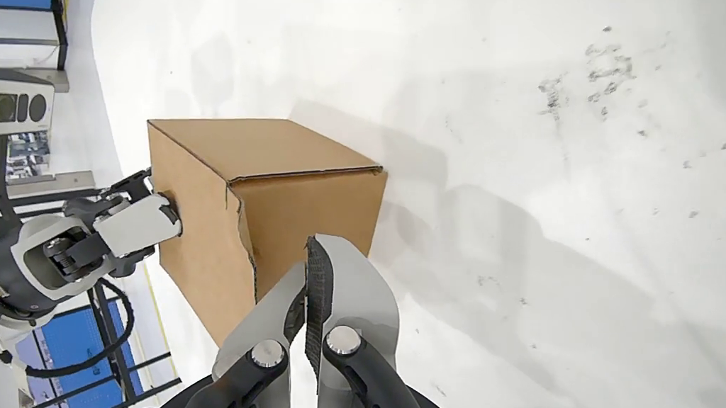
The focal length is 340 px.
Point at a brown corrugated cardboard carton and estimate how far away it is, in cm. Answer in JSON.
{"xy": [249, 189], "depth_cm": 12.1}
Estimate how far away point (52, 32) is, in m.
3.454
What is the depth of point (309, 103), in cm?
18.4
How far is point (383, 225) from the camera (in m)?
0.166
